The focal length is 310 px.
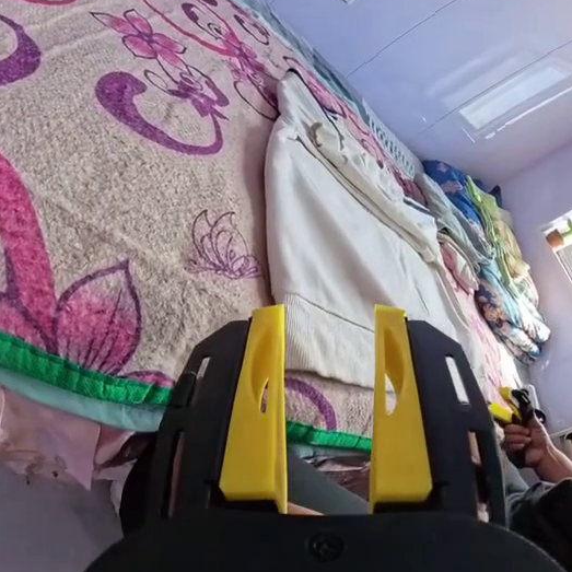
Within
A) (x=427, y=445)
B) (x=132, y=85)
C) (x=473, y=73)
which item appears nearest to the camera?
(x=427, y=445)

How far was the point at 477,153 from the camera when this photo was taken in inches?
78.57

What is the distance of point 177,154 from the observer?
26.4 centimetres

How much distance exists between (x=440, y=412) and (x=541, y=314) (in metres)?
2.216

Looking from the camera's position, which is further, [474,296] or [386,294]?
[474,296]

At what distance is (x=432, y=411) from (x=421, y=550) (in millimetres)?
39

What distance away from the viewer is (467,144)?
6.406 feet

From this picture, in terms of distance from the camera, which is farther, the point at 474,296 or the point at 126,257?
the point at 474,296

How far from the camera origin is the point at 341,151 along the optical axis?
2.083 ft

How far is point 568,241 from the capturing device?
1626 millimetres

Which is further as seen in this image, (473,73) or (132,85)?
(473,73)

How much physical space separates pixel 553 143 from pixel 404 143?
138.1cm

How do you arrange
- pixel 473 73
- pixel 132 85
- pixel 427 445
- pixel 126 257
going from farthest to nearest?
pixel 473 73 > pixel 132 85 > pixel 126 257 > pixel 427 445

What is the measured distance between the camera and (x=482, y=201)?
5.655 ft

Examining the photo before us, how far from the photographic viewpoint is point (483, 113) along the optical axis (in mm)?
1735

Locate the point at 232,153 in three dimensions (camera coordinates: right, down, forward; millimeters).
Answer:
(-65, -152, 338)

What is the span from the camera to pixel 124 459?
248mm

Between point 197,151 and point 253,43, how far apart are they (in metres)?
0.677

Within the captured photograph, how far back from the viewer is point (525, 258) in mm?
1784

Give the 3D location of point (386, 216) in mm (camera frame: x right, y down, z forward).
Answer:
(235, -170, 692)

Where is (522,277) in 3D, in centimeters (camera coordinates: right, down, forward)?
(131.0, -7.1, 138.3)

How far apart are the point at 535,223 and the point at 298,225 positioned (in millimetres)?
2430

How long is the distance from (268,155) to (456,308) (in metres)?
0.677
